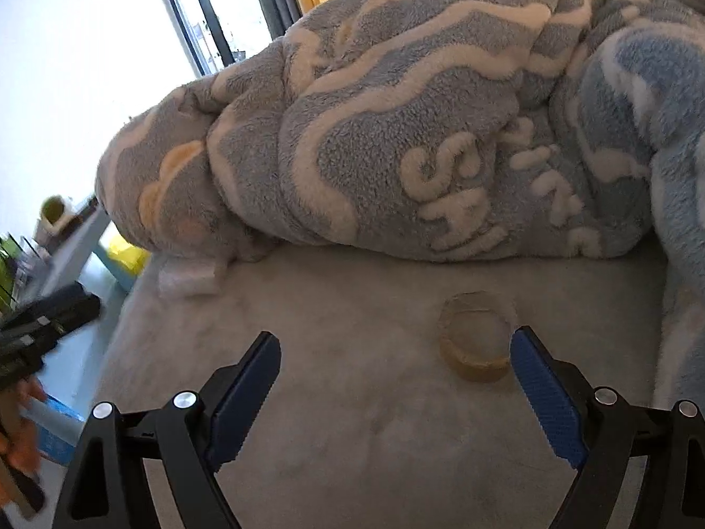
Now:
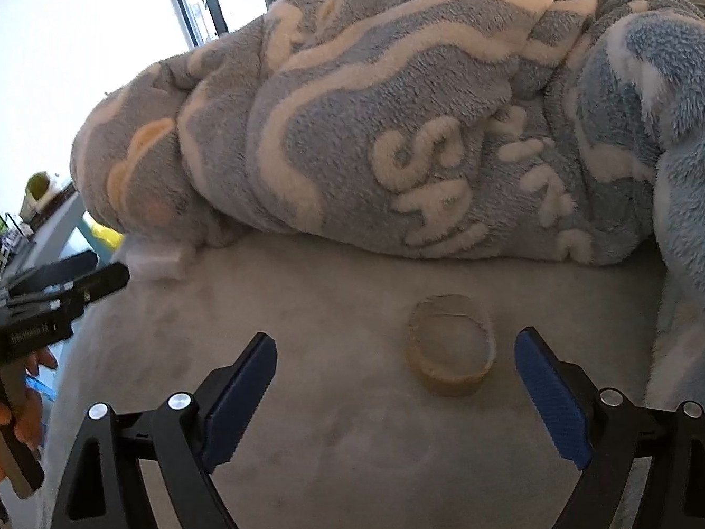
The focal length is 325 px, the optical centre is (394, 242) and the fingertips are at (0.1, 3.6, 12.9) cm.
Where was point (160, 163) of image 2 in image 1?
[192, 183]
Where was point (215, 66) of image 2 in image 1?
[241, 91]
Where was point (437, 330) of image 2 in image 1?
[466, 325]
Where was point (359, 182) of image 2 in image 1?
[389, 195]
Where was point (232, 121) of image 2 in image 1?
[263, 142]
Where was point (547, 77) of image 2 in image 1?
[549, 88]
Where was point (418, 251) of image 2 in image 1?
[443, 255]
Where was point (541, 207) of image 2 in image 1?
[551, 209]
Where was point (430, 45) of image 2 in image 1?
[445, 67]
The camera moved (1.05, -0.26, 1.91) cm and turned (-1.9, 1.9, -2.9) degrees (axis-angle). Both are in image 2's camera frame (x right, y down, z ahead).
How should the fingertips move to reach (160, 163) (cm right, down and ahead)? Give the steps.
Same point in image 1: (192, 183)
Lens distortion: too large to triangulate
Estimated depth ≈ 18.6 cm
Right of the camera ≈ -17.0 cm
Down from the camera ≈ -5.7 cm
Offset = (right, down, depth) − fingertips = (-17.0, -5.7, 18.6) − (0.1, 3.6, 12.9) = (-17.1, -9.3, 5.7) cm
Between the fingers? no
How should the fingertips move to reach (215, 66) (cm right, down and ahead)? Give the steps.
Same point in image 1: (241, 91)
Lens distortion: too large to triangulate
Estimated depth ≈ 18.4 cm
Right of the camera ≈ -13.0 cm
Down from the camera ≈ -12.7 cm
Offset = (right, down, depth) − fingertips = (-13.0, -12.7, 18.4) − (0.1, 3.6, 12.9) = (-13.1, -16.3, 5.5) cm
Between the fingers? no
